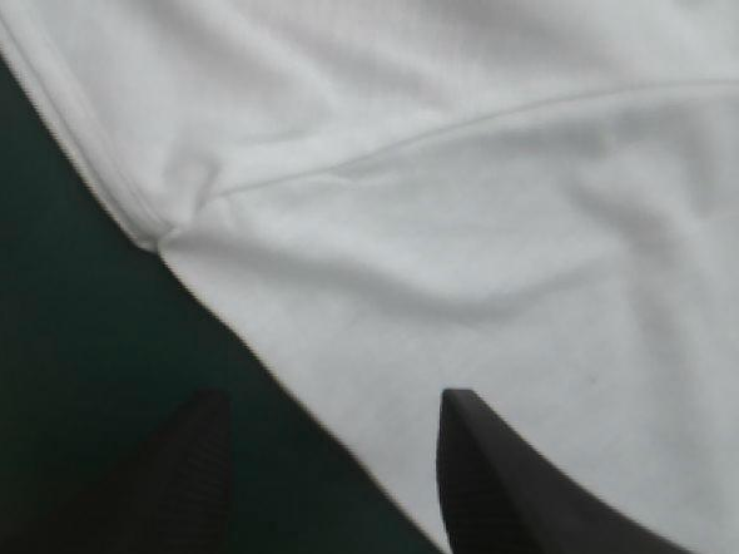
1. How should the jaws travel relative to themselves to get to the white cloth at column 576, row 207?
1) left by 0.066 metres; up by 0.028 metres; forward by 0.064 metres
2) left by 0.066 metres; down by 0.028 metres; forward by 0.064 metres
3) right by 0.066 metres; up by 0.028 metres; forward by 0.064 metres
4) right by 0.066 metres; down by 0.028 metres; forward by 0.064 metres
3
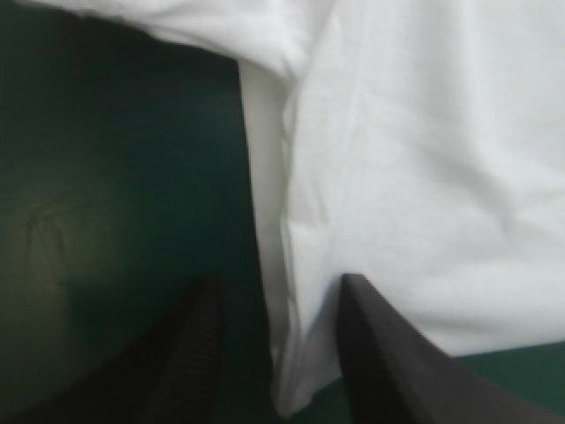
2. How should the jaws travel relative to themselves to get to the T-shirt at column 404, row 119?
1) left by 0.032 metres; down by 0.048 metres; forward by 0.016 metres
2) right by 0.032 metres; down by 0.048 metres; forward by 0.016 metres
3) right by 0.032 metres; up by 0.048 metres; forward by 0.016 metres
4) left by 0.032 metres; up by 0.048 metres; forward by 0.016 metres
3
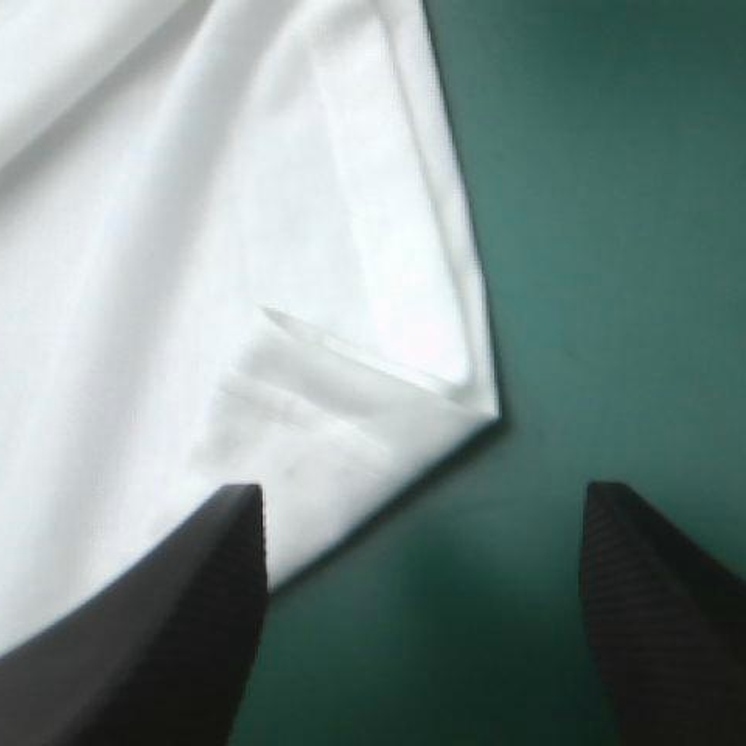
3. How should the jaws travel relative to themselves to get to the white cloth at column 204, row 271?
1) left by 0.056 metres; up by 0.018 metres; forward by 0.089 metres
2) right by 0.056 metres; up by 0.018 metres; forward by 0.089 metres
1
